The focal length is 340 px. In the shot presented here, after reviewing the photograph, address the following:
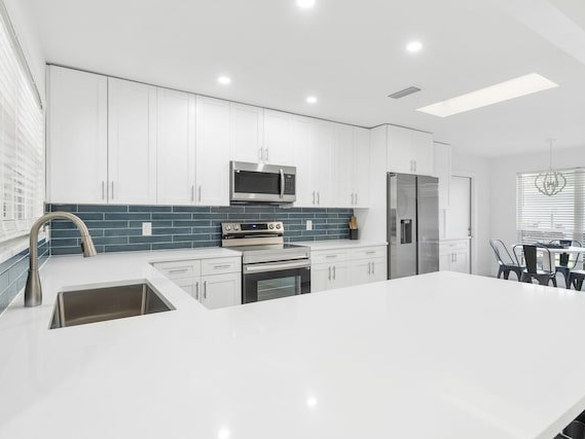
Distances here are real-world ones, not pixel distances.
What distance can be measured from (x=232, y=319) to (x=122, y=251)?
2371mm

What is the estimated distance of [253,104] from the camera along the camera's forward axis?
11.1 ft

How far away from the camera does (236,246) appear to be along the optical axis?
3.51 meters

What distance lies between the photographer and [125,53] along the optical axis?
2398mm

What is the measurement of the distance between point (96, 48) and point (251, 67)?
1053 mm

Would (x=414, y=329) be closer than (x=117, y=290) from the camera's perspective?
Yes

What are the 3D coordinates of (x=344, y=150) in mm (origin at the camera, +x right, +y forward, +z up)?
(645, 4096, 841)

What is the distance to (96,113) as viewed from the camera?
2716 mm

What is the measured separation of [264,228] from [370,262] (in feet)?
4.20

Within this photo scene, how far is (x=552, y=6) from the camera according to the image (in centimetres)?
144

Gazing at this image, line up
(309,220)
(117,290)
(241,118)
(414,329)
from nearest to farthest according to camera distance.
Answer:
(414,329) → (117,290) → (241,118) → (309,220)

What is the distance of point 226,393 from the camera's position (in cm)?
64

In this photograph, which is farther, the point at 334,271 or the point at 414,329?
the point at 334,271

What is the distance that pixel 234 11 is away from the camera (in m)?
1.90

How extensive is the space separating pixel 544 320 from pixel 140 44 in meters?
2.65

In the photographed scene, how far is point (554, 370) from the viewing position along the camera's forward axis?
0.74 m

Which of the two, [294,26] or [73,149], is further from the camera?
[73,149]

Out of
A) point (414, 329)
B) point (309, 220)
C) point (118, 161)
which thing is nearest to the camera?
point (414, 329)

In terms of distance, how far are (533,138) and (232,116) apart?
4.32 meters

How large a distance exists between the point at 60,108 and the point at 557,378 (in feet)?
10.5

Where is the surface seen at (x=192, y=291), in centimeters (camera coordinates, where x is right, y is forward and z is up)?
(-81, 278, -59)

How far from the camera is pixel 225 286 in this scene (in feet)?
9.58

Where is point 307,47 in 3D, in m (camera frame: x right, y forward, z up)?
(0.11, 2.27, 1.16)
